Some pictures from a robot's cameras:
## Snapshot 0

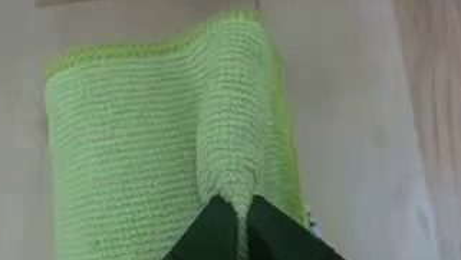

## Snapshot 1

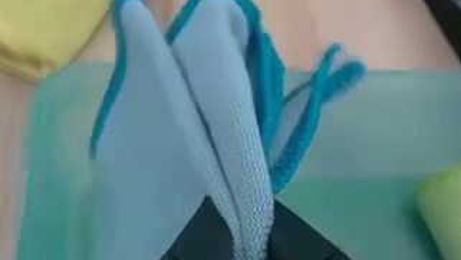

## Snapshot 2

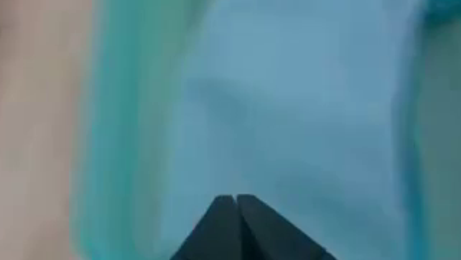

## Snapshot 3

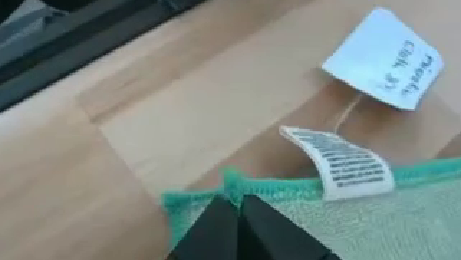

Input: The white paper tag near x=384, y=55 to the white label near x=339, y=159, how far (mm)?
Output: 56
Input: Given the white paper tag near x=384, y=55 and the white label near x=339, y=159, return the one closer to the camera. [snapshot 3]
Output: white label
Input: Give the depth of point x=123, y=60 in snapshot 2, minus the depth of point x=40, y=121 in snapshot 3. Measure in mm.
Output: 87
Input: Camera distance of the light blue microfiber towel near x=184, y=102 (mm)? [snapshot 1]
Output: 113
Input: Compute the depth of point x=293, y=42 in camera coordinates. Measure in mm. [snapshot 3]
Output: 177
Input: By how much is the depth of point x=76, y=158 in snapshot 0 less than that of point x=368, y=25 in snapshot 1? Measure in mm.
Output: 215
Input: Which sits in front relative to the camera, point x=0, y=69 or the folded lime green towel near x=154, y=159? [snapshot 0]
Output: folded lime green towel near x=154, y=159
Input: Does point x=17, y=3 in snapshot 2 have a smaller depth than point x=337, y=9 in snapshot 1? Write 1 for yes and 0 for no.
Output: 1
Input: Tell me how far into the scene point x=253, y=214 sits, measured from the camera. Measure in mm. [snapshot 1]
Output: 92
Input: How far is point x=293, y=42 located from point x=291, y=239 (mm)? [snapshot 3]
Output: 108
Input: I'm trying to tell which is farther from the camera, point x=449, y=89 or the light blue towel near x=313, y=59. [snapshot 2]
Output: point x=449, y=89
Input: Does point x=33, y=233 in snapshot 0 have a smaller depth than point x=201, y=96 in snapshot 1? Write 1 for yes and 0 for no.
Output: 0
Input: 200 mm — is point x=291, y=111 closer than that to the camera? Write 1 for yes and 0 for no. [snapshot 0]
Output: 1
